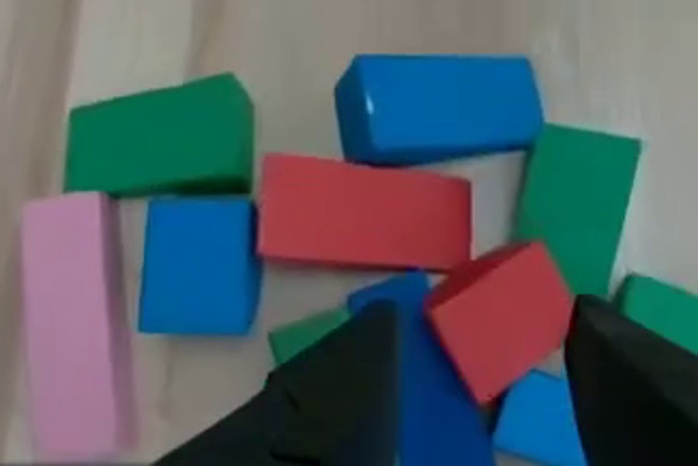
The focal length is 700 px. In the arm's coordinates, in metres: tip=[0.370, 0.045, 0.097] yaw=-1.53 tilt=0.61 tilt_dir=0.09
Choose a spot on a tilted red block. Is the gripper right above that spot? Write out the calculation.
Tilted red block: pixel (501, 318)
Spot straight below the gripper: (475, 347)
Gap right in the image ≈ 0.006 m
Gap up in the image ≈ 0.007 m
Image right, in the arm's axes = (cos(yaw), sin(yaw)) = (cos(-1.53), sin(-1.53)) = (0.041, -0.999)
Image up, in the arm's axes = (-sin(yaw), cos(yaw)) = (0.999, 0.041)
Move = gap right × image right + gap up × image up = 0.006 × (0.041, -0.999) + 0.007 × (0.999, 0.041) = (0.007, -0.006) m
Goal = tip + move = (0.370, 0.045) + (0.007, -0.006) = (0.377, 0.039) m
Distance to move = √(0.007² + (-0.006)²) = 0.009 m
Lined up (within 0.02 m)? 0.009 < 0.02, so yes
